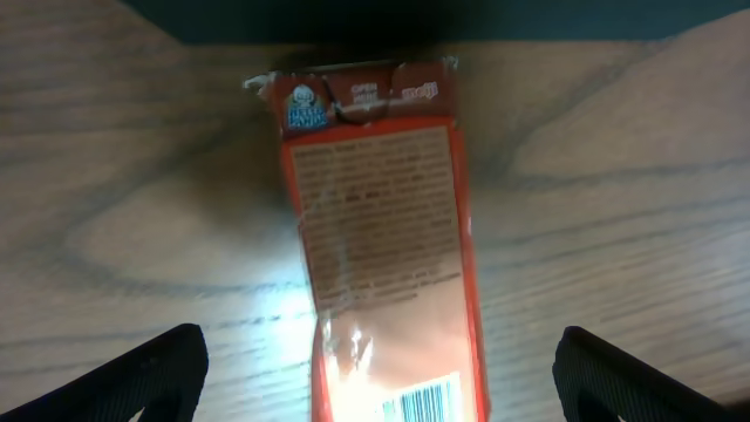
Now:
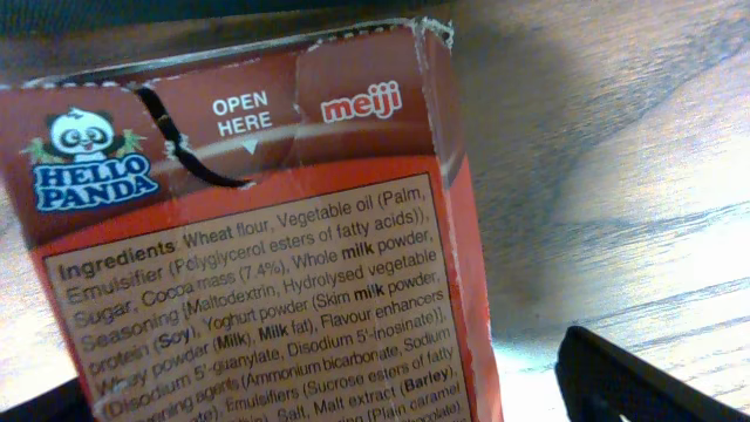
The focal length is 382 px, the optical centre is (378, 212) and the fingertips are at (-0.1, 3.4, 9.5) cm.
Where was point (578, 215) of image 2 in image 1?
[523, 171]
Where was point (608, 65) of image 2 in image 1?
[540, 85]
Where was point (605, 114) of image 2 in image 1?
[538, 114]
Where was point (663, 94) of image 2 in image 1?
[571, 104]
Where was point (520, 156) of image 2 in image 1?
[491, 134]
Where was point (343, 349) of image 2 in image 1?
[404, 204]
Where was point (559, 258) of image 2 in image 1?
[512, 197]
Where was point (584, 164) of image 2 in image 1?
[526, 142]
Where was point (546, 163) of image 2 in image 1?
[505, 139]
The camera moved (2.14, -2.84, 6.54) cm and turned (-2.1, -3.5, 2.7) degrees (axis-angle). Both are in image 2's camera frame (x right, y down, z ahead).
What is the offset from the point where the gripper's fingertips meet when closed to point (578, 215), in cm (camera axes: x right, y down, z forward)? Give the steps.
Same point in image 1: (523, 171)
Lens distortion: small
Without the rotation = (523, 171) rotated by (2.1, 3.5, -2.7) degrees = (549, 148)
Parallax in y = 148 - 215 = -67 px
Pixels from centre = 148 - 212 = -64 px
Depth = (focal length * move down - pixels from centre * move ahead) / parallax = (382 * (-2.84) - (-64) * 6.54) / (-67) = (-1084.88 - (-418.56)) / (-67) = -666.32 / (-67) = 9.9 cm
Right of the camera = (x - centre x) * depth / focal length = (578 - 378) * 9.9 / 382 = 5.2 cm
Down from the camera = (y - centre y) * depth / focal length = (215 - 212) * 9.9 / 382 = 0.1 cm
From the fingertips = (right, down, depth) - fingertips = (5.2, 0.1, 9.9) - (-0.1, 3.4, 9.5) = (5.3, -3.3, 0.4) cm
Would the fingertips close on that exact spot? no
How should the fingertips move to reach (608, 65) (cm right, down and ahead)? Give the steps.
Same point in image 1: (540, 85)
Lens distortion: small
Without the rotation = (540, 85) rotated by (2.1, 3.5, -2.7) degrees = (564, 57)
Parallax in x = 564 - 608 = -44 px
Pixels from centre = 564 - 378 = 186 px
Depth = (focal length * move right - pixels from centre * move ahead) / parallax = (382 * 2.14 - 186 * 6.54) / (-44) = (817.48 - 1216.44) / (-44) = -398.96 / (-44) = 9.1 cm
Right of the camera = (x - centre x) * depth / focal length = (608 - 378) * 9.1 / 382 = 5.5 cm
Down from the camera = (y - centre y) * depth / focal length = (65 - 212) * 9.1 / 382 = -3.5 cm
From the fingertips = (right, down, depth) - fingertips = (5.5, -3.5, 9.1) - (-0.1, 3.4, 9.5) = (5.6, -6.9, -0.4) cm
Would the fingertips close on that exact spot? no
